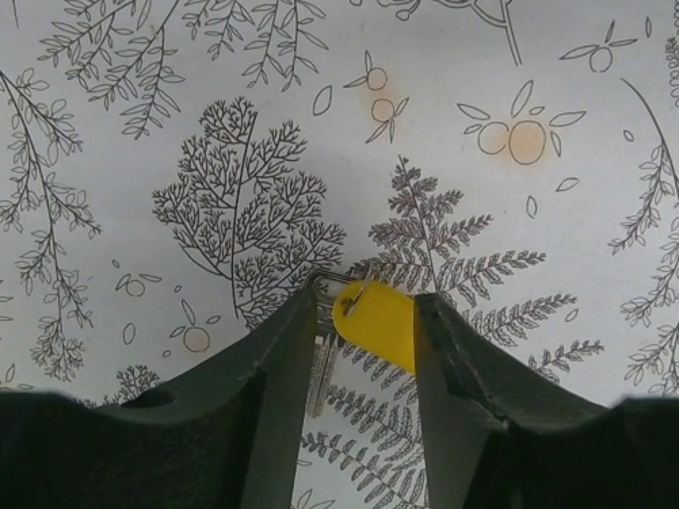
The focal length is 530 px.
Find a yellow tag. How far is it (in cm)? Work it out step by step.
Position in the image: (378, 325)
Edge pixels: (367, 350), (397, 291)
Size in pixels = √((397 - 367)² + (350 - 291)²) = 66 px
Actual size ≈ 2.1 cm
Depth = focal length × actual size / size in pixels = 530 × 2.1 / 66 = 16.9 cm
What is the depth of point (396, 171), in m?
0.157
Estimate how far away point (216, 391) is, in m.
0.077
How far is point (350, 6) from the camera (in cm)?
14.6
